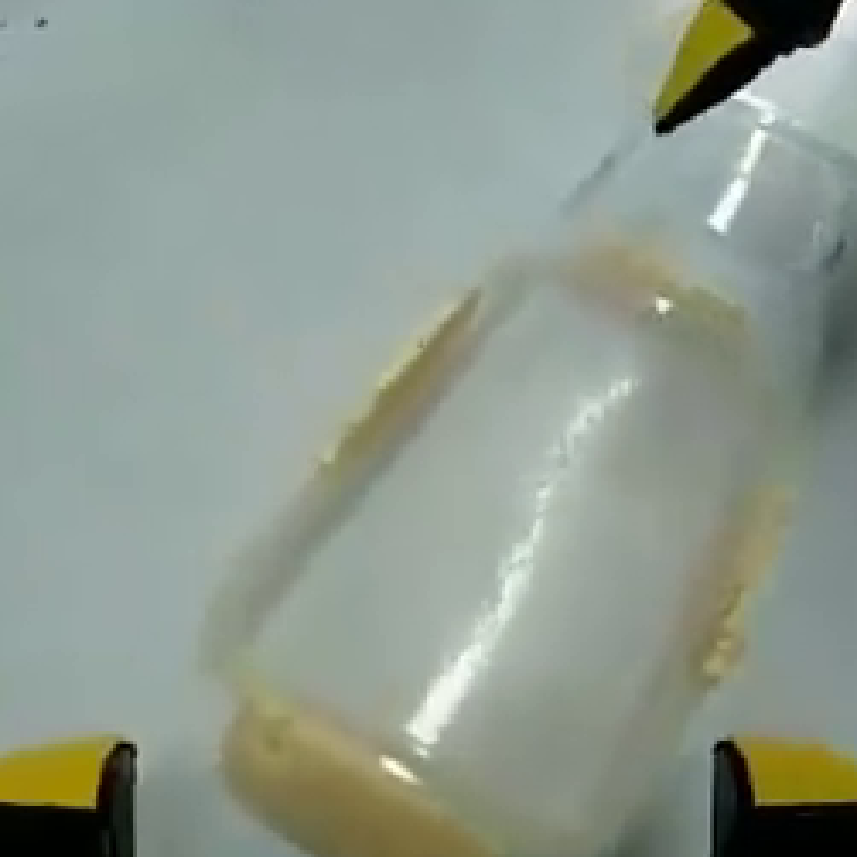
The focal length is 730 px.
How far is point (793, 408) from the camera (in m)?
0.224
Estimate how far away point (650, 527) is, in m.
0.190
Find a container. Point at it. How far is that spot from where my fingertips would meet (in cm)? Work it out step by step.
Where the fingertips would meet: at (444, 690), depth ≈ 12.4 cm
Container: at (466, 650), depth ≈ 16.3 cm
Ahead = object depth − fingertip depth = 16.3 − 12.4 = 3.9 cm
Right of the fingertips ≈ 0.4 cm
Down from the fingertips ≈ 0.6 cm
Distance = √(ahead² + right² + down²) = √(3.9² + 0.4² + 0.6²) = 4.0 cm
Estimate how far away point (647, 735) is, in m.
0.154
